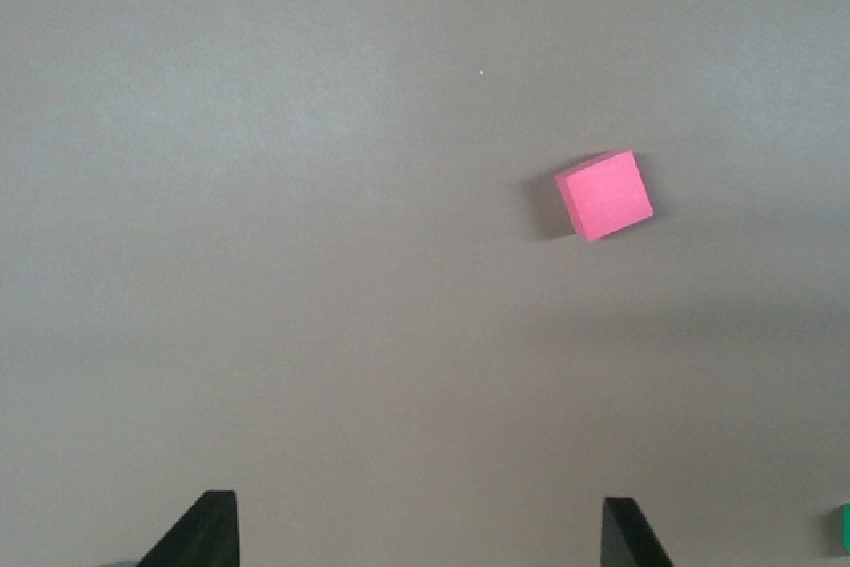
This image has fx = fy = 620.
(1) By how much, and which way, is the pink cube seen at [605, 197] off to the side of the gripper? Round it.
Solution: I'd say 13 cm right.
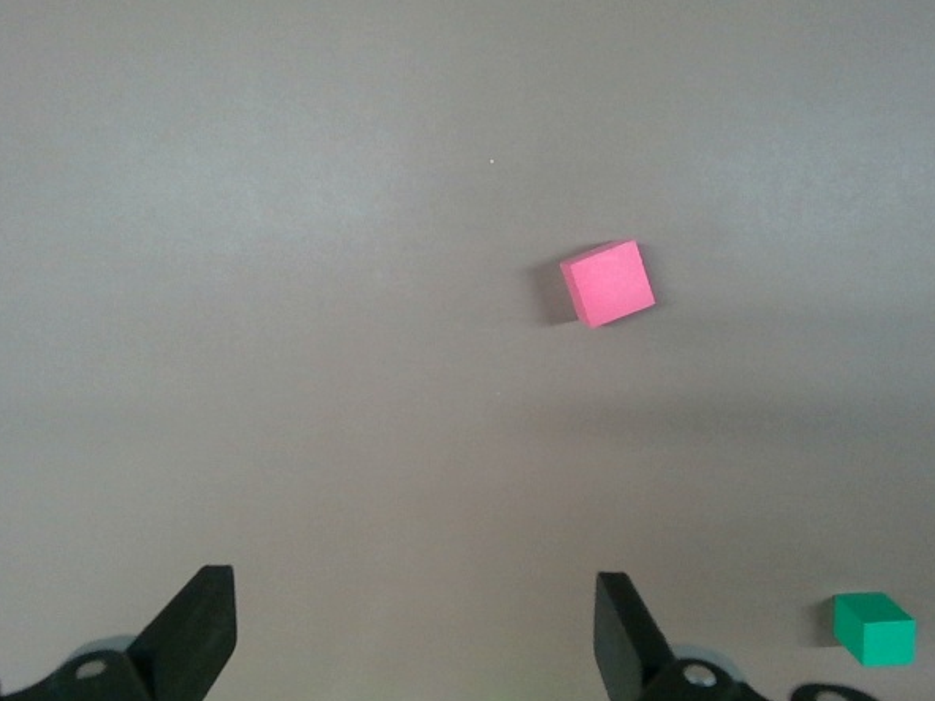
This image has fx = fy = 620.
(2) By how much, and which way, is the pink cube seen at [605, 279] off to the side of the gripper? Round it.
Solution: I'd say 14 cm right.
